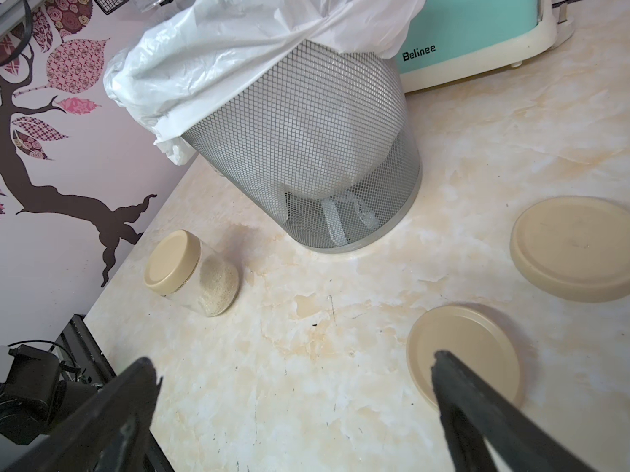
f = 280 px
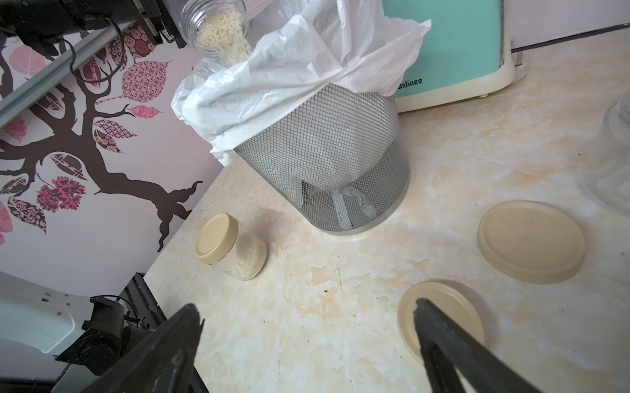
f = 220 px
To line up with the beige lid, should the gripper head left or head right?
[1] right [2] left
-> [2]
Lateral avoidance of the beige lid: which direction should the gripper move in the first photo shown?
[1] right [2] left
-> [2]
